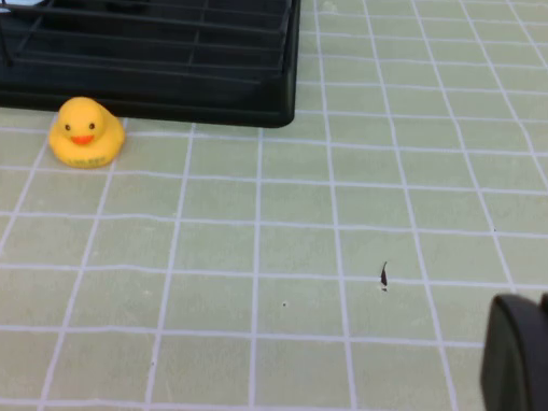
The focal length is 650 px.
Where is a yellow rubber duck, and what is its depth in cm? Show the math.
Position in the image: (87, 136)
Opposite edges: (56, 120), (118, 151)
Apparent span = √((118 − 56)² + (151 − 120)²) = 69 px
True span ≈ 4.4 cm
Depth = focal length × true span / apparent span = 650 × 4.4 / 69 = 41.4 cm
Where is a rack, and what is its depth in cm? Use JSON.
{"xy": [176, 28], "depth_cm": 53.4}
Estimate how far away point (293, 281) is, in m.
0.384
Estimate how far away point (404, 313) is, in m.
0.375
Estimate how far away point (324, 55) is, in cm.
56.4
